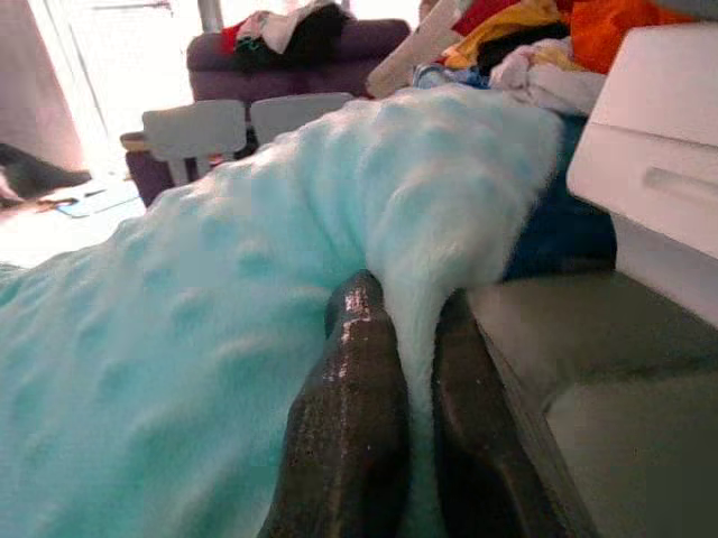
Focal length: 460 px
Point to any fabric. (416, 303)
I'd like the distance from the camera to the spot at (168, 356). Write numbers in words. ten centimetres
